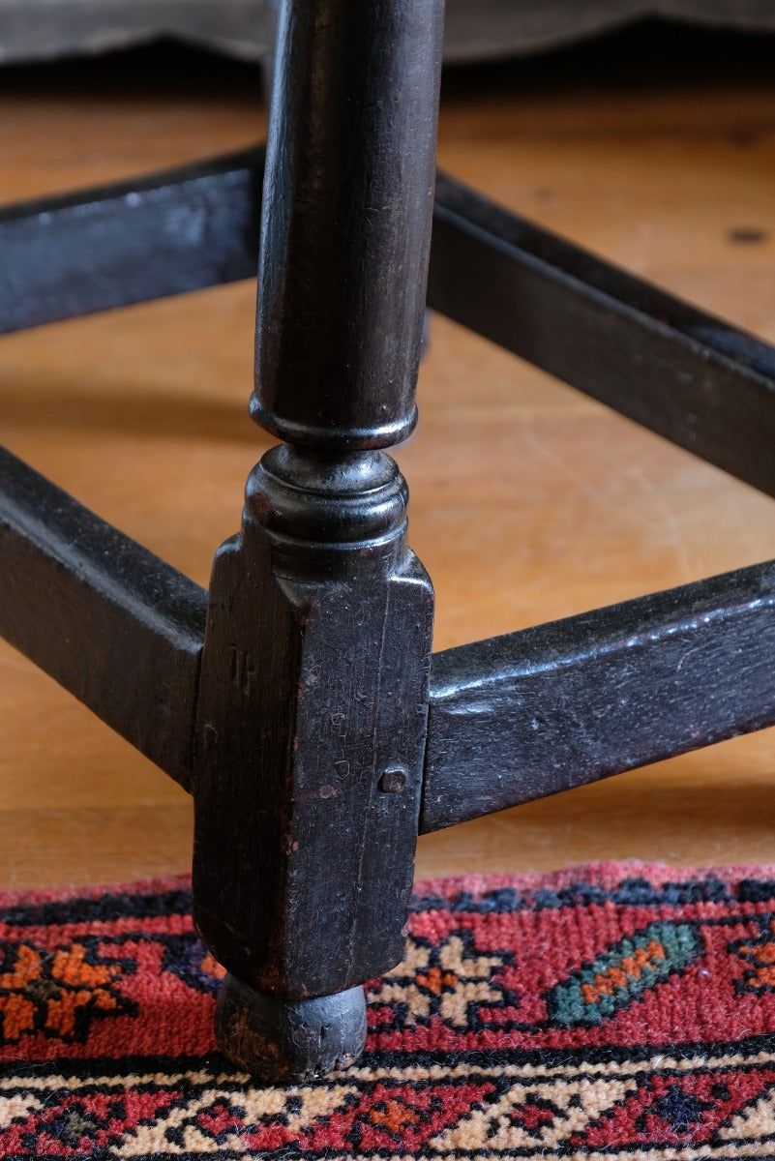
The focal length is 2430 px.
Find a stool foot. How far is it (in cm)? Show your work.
Pixel: (289, 1031)
Opposite edges: (216, 1027), (365, 1035)
Size in pixels = sqrt((365 - 216)**2 + (1035 - 1027)**2) = 149 px
Actual size ~ 4.0 cm
Depth = focal length * actual size / size in pixels = 2430 * 4.0 / 149 = 65.2 cm
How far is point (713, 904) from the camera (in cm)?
72.1
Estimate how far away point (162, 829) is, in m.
0.768
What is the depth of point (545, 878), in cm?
73.4
